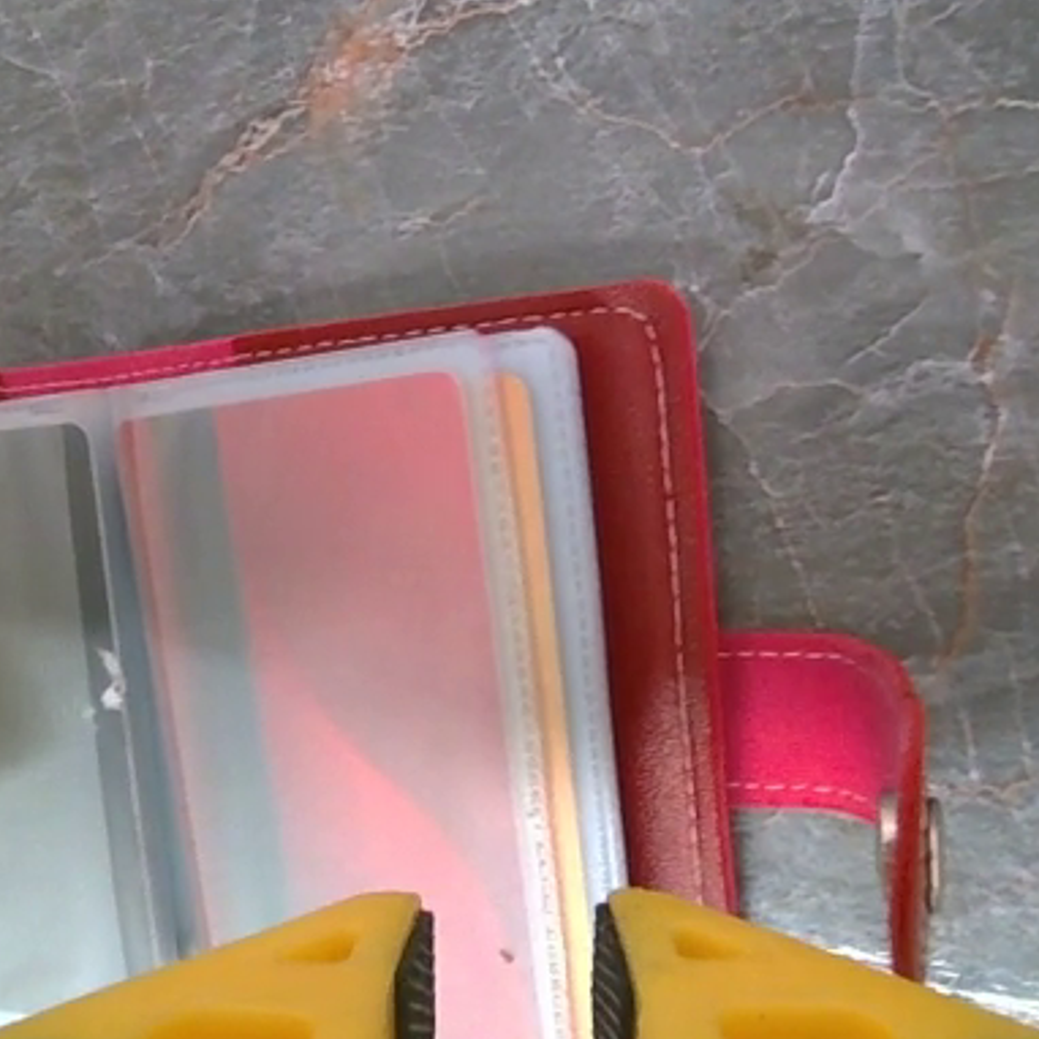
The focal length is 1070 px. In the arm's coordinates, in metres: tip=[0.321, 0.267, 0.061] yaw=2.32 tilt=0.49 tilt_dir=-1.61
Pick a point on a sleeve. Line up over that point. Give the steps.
Sleeve: at (354, 656)
Going straight down, the gripper lands at: (616, 808)
Gap right in the image ≈ -0.033 m
Gap up in the image ≈ 0.016 m
Image right, in the arm's axes = (cos(yaw), sin(yaw)) = (cos(2.32), sin(2.32)) = (-0.681, 0.732)
Image up, in the arm's axes = (-sin(yaw), cos(yaw)) = (-0.732, -0.681)
Move = gap right × image right + gap up × image up = -0.033 × (-0.681, 0.732) + 0.016 × (-0.732, -0.681) = (0.011, -0.035) m
Goal = tip + move = (0.321, 0.267) + (0.011, -0.035) = (0.332, 0.232) m
Distance to move = √(0.011² + (-0.035)²) = 0.037 m
Lined up before moving (within 0.02 m)? 0.037 ≥ 0.02, so no
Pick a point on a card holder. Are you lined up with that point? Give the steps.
Card holder: at (659, 548)
Going straight down, the gripper lands at: (616, 808)
Gap right in the image ≈ 0.003 m
Gap up in the image ≈ 0.030 m
Image right, in the arm's axes = (cos(yaw), sin(yaw)) = (cos(2.32), sin(2.32)) = (-0.681, 0.732)
Image up, in the arm's axes = (-sin(yaw), cos(yaw)) = (-0.732, -0.681)
Move = gap right × image right + gap up × image up = 0.003 × (-0.681, 0.732) + 0.030 × (-0.732, -0.681) = (-0.024, -0.018) m
Goal = tip + move = (0.321, 0.267) + (-0.024, -0.018) = (0.297, 0.249) m
Distance to move = √((-0.024)² + (-0.018)²) = 0.030 m
Lined up (within 0.02 m)? 0.030 ≥ 0.02, so no
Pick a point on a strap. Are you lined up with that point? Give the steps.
Strap: at (828, 724)
Going straight down, the gripper lands at: (616, 808)
Gap right in the image ≈ 0.022 m
Gap up in the image ≈ 0.009 m
Image right, in the arm's axes = (cos(yaw), sin(yaw)) = (cos(2.32), sin(2.32)) = (-0.681, 0.732)
Image up, in the arm's axes = (-sin(yaw), cos(yaw)) = (-0.732, -0.681)
Move = gap right × image right + gap up × image up = 0.022 × (-0.681, 0.732) + 0.009 × (-0.732, -0.681) = (-0.022, 0.010) m
Goal = tip + move = (0.321, 0.267) + (-0.022, 0.010) = (0.299, 0.277) m
Distance to move = √((-0.022)² + 0.010²) = 0.024 m
Lined up (within 0.02 m)? 0.024 ≥ 0.02, so no
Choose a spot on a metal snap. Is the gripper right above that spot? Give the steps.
Metal snap: at (931, 841)
Going straight down, the gripper lands at: (616, 808)
Gap right in the image ≈ 0.035 m
Gap up in the image ≈ -0.004 m
Image right, in the arm's axes = (cos(yaw), sin(yaw)) = (cos(2.32), sin(2.32)) = (-0.681, 0.732)
Image up, in the arm's axes = (-sin(yaw), cos(yaw)) = (-0.732, -0.681)
Move = gap right × image right + gap up × image up = 0.035 × (-0.681, 0.732) + (-0.004) × (-0.732, -0.681) = (-0.021, 0.028) m
Goal = tip + move = (0.321, 0.267) + (-0.021, 0.028) = (0.300, 0.295) m
Distance to move = √((-0.021)² + 0.028²) = 0.035 m
Lined up (within 0.02 m)? 0.035 ≥ 0.02, so no
